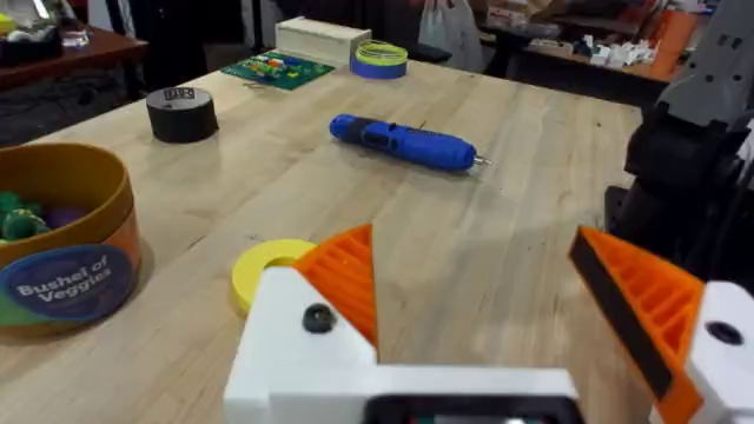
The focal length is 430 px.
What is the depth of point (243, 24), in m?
2.189
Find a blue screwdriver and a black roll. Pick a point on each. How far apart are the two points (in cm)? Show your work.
Blue screwdriver: at (407, 141), depth ≈ 56.4 cm
Black roll: at (183, 113), depth ≈ 56.0 cm
Difference in the image plane ≈ 29.5 cm
Depth difference = 56.4 - 56.0 = 0.4 cm
Straight-line distance = √(difference in the image plane² + depth difference²) = √(29.5² + 0.4²) = 29.5 cm
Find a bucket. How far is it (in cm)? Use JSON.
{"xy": [65, 230], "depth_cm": 27.2}
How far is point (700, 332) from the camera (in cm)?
15.7
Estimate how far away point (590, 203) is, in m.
0.540
